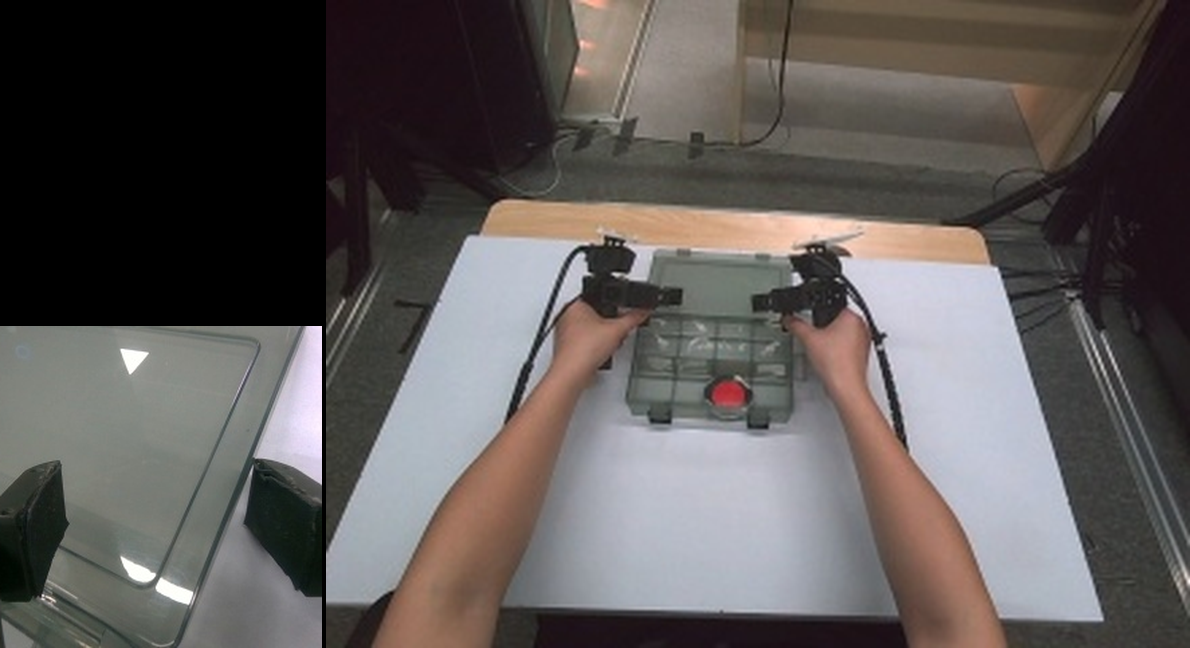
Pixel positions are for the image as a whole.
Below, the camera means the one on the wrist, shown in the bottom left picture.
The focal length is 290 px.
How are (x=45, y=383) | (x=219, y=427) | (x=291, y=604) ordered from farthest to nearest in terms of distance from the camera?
(x=45, y=383) → (x=219, y=427) → (x=291, y=604)

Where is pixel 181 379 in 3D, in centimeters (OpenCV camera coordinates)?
(0.9, -4.8, 13.2)

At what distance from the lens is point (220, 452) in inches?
4.67

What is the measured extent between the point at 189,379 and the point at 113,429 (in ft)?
0.135

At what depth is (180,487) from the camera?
11.8cm

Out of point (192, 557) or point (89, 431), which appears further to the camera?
point (89, 431)

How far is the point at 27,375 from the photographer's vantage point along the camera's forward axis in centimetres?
15.7

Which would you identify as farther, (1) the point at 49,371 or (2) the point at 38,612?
(1) the point at 49,371

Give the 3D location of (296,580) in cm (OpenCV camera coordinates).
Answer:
(3.4, 2.3, 7.6)

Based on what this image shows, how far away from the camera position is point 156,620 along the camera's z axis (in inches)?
4.18

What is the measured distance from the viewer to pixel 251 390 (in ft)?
0.401

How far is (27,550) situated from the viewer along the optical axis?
2.64 inches

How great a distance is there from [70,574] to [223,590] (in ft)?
0.198

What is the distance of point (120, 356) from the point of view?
14.4cm

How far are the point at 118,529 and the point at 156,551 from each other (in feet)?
0.060

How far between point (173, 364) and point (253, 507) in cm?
7.9

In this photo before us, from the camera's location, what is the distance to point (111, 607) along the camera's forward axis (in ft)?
0.361
